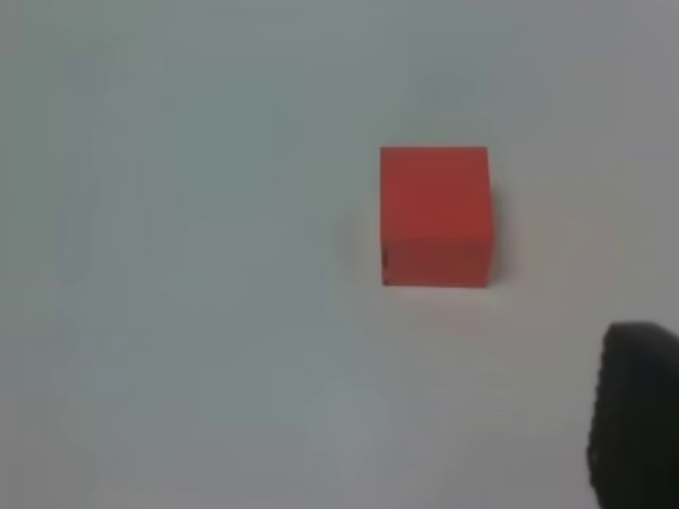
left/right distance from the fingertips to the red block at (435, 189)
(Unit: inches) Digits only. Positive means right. 3.5
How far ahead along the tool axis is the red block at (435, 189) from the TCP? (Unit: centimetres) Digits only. 22.2
